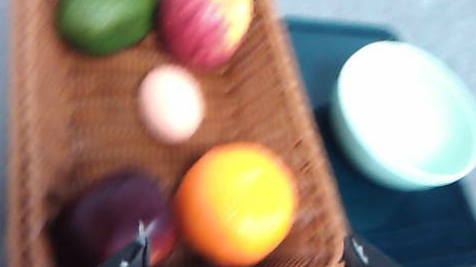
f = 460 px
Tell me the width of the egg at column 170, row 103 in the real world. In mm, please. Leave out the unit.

46

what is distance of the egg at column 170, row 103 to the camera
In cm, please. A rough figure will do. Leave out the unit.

33

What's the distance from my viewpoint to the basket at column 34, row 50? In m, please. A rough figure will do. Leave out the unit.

0.29

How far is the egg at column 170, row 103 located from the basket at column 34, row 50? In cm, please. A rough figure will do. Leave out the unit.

9

